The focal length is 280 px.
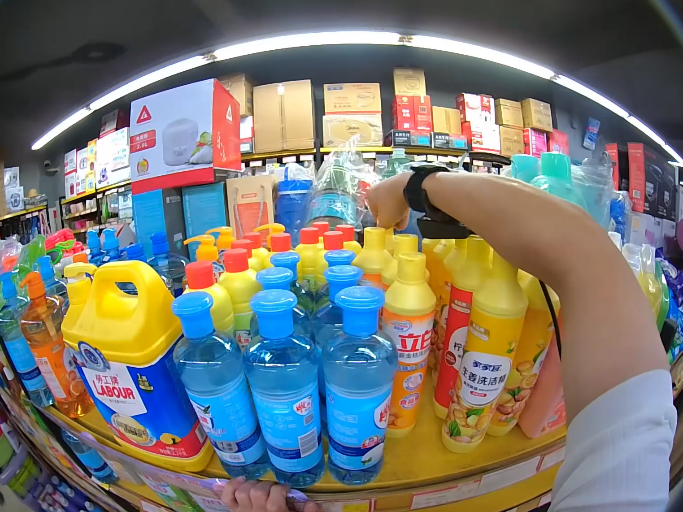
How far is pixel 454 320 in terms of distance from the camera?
29.2cm

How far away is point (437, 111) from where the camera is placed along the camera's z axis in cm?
220.2

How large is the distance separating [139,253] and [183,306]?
0.276m

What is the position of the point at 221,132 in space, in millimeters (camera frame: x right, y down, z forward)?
(-313, -332, 629)

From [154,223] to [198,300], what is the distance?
1.685 feet

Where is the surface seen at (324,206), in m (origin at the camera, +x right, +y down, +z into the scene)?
(-0.036, -0.106, 0.585)

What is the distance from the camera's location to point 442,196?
0.251 m

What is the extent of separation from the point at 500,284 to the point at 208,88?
0.719 meters

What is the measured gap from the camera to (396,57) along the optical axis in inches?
69.20

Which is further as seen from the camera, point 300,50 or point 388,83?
point 388,83

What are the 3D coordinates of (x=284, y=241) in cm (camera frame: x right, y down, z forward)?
(-7.8, -2.0, 37.3)

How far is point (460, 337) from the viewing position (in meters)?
0.284

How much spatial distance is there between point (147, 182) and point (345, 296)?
67.9cm

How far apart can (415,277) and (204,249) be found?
1.017ft

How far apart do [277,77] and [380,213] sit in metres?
2.046

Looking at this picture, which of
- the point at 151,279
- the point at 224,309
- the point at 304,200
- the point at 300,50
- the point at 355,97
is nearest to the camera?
the point at 151,279

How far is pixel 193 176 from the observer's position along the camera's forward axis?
1.888 ft

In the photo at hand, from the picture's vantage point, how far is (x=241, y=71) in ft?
5.522

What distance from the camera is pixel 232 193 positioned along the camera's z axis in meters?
0.654

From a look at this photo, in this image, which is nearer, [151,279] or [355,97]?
[151,279]

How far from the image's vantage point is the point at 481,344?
225mm

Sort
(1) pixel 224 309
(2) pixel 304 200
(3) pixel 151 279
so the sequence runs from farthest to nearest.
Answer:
(2) pixel 304 200 > (1) pixel 224 309 > (3) pixel 151 279
